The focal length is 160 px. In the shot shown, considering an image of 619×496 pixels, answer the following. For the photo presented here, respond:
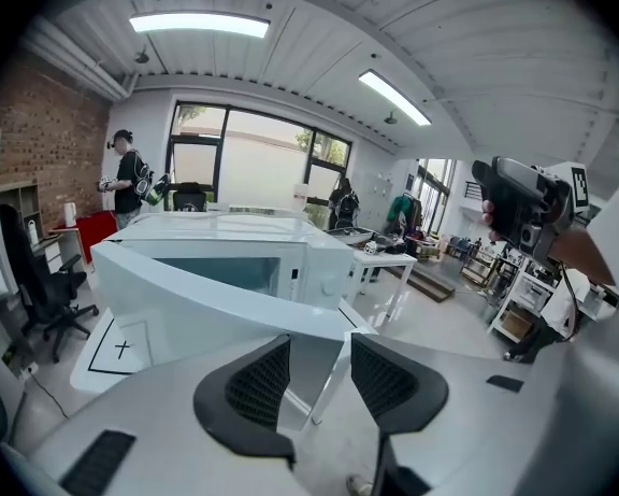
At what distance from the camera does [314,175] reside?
3.436 meters

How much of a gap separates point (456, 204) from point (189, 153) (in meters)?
9.210

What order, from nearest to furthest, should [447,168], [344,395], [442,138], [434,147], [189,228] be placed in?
1. [189,228]
2. [344,395]
3. [442,138]
4. [434,147]
5. [447,168]

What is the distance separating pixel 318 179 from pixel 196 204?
2.495 metres

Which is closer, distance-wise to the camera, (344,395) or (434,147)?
(344,395)

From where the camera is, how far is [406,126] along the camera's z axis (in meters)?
2.443

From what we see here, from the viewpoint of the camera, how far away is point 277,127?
2.749m

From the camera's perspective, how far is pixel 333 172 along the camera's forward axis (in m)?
3.561

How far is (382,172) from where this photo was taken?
376.6 centimetres

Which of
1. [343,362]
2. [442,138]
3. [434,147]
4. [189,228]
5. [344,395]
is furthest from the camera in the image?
[434,147]

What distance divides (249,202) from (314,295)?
3.186m

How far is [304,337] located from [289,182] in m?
3.489

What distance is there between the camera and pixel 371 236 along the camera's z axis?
1461 millimetres

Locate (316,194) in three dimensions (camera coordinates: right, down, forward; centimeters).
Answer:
(15.3, -124.0, 363.3)

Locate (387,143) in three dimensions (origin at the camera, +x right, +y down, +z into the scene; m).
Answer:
(1.881, -2.607, 3.372)

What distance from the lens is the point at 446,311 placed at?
195.9 centimetres

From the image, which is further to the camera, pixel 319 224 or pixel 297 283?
pixel 319 224

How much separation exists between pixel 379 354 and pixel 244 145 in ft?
11.445

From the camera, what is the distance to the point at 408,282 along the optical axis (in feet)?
8.949

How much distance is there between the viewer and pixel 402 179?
160.96 inches

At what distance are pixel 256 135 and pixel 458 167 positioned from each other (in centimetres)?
802.0

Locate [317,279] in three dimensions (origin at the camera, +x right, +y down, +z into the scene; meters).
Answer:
(0.015, 0.060, 0.305)

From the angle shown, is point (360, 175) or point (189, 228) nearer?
point (189, 228)
